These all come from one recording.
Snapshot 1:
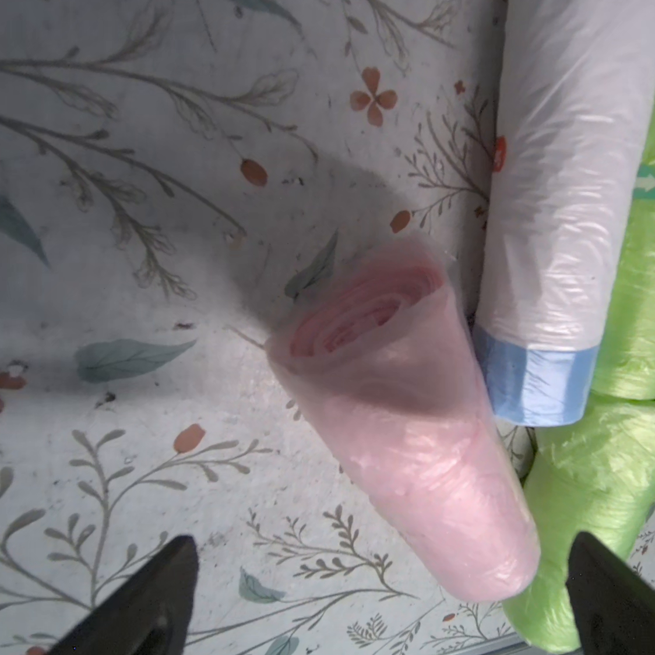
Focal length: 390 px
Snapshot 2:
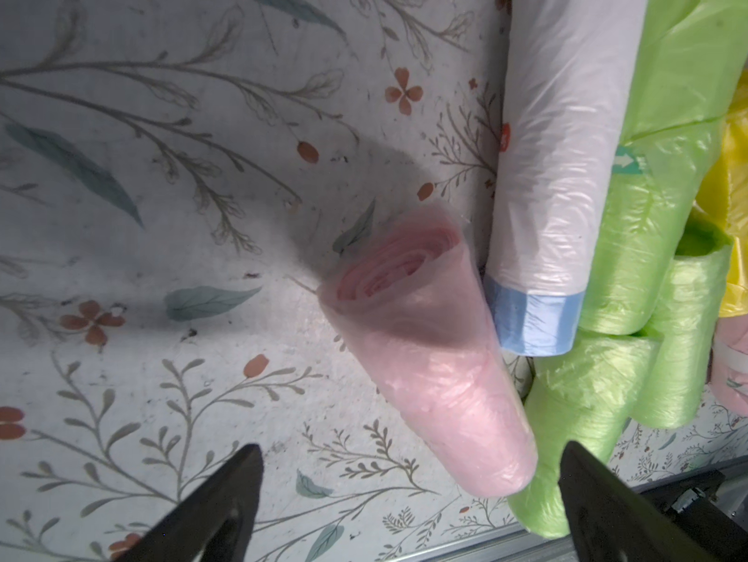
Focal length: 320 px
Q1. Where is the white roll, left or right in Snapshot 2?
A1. Right

